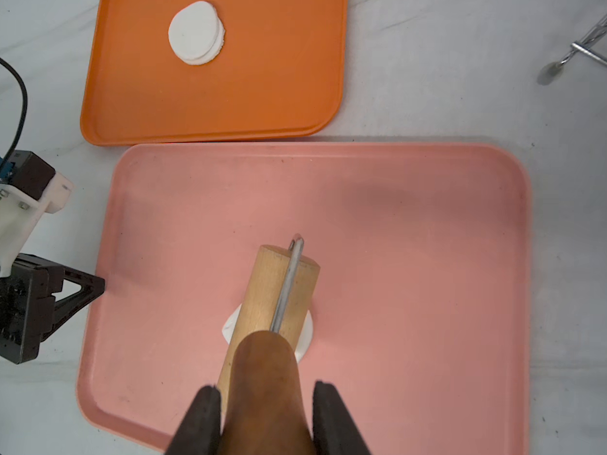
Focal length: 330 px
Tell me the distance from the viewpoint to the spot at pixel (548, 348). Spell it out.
twenty-five centimetres
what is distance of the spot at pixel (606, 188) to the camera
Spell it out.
twenty-six centimetres
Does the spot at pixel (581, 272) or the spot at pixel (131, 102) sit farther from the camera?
the spot at pixel (131, 102)
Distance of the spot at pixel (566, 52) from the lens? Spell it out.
twenty-eight centimetres
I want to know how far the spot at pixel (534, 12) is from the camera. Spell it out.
twenty-eight centimetres
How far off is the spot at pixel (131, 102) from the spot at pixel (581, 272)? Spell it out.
forty-five centimetres
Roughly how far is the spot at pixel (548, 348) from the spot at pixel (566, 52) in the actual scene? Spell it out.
twenty-one centimetres
